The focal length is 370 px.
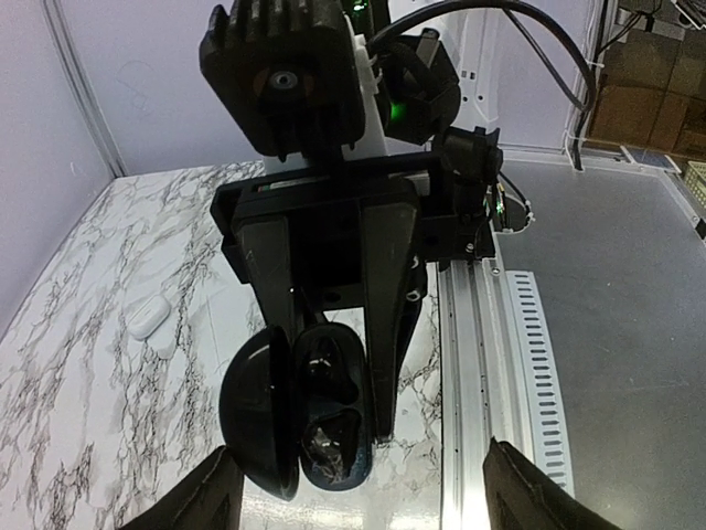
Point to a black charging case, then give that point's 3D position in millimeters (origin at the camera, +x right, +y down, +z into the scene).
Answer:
(330, 410), at (-8, 38, 97)

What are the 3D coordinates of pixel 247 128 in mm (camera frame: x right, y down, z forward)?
(-32, -41, 98)

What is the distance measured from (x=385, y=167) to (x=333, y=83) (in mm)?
62

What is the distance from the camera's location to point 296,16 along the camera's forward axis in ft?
0.221

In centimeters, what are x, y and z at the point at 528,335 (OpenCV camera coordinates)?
(19.1, 7.0, 38.7)

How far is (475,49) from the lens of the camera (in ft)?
1.118

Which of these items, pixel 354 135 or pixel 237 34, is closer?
pixel 237 34

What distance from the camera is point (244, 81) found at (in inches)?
3.14

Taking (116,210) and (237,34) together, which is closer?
(237,34)

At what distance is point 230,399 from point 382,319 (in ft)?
0.169

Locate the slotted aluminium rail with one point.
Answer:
(496, 363)

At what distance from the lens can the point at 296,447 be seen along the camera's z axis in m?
0.094

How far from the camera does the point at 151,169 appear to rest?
77.6 cm

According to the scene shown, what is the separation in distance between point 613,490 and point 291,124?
0.398 m

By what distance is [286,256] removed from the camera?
0.411ft

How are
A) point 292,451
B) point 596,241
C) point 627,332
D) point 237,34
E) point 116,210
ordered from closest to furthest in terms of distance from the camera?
point 237,34, point 292,451, point 627,332, point 596,241, point 116,210

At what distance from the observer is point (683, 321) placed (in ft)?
1.202

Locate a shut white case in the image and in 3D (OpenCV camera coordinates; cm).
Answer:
(146, 319), at (-27.0, 5.9, 41.7)

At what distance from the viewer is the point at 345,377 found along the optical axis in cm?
9.9

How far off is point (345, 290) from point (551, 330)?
322 millimetres
